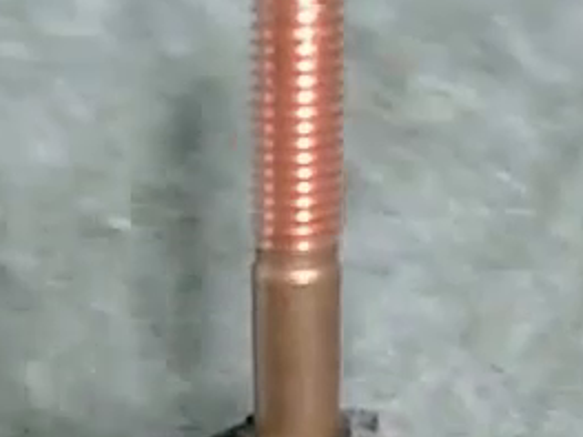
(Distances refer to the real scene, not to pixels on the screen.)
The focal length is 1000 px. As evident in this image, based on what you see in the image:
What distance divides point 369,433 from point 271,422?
1.2cm

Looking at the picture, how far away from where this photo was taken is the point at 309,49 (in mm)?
102

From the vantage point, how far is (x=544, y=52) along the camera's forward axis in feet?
0.45

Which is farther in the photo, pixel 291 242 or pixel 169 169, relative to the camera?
pixel 169 169

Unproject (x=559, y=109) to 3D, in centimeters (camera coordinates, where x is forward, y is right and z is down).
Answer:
(13.9, 3.7, -1.5)

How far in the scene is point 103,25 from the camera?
0.15m

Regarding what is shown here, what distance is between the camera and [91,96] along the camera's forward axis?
0.15m

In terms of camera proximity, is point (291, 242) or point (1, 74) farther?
point (1, 74)

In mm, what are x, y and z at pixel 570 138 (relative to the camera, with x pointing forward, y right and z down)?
(140, 39, -11)

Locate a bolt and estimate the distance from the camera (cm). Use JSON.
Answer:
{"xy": [298, 178], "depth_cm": 10.4}

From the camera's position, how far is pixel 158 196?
15.7 cm

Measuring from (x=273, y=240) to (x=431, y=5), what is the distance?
0.05 m

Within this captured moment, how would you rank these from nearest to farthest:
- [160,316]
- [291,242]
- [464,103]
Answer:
[291,242], [464,103], [160,316]

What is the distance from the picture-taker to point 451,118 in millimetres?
143

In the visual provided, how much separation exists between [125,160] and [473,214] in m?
0.05

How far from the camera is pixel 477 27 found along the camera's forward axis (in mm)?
139

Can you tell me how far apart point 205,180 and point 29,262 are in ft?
0.11

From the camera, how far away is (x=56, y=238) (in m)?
0.16
